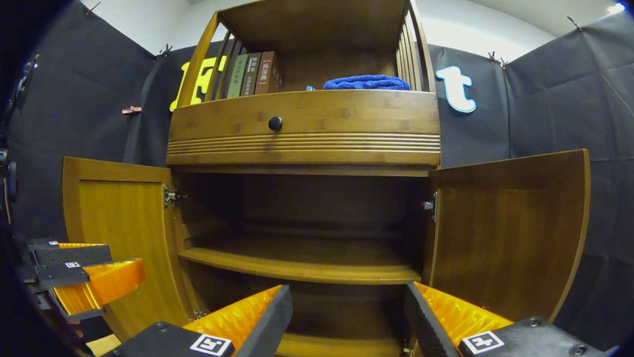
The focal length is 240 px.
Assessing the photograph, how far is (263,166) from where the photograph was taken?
256 mm

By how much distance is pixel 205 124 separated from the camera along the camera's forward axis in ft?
0.88

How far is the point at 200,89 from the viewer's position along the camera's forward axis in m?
0.62

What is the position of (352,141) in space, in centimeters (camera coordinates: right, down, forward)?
(3.6, -4.2, 23.2)

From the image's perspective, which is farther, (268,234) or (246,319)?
(268,234)

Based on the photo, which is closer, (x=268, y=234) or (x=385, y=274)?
(x=385, y=274)

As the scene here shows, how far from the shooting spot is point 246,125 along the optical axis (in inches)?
10.07

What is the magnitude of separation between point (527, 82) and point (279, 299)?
0.91m

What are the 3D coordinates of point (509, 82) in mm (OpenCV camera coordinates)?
(689, -408, 577)

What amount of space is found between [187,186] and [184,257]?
11.6 centimetres

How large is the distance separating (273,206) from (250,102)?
0.30m

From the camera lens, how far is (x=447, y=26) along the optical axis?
2.256 ft

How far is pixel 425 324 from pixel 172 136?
347 mm

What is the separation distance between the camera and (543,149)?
17.08 inches

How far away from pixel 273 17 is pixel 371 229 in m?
0.54

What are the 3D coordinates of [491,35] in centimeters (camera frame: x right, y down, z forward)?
(72.7, -72.2, 62.6)

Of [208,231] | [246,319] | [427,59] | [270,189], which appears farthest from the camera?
[270,189]

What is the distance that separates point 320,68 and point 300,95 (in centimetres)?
33.1

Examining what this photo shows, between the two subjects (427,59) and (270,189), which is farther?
(270,189)

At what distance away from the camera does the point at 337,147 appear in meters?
0.23

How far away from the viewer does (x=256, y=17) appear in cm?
35.4

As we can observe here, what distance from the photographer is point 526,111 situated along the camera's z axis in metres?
0.50

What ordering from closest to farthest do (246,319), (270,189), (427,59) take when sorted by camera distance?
(246,319) < (427,59) < (270,189)
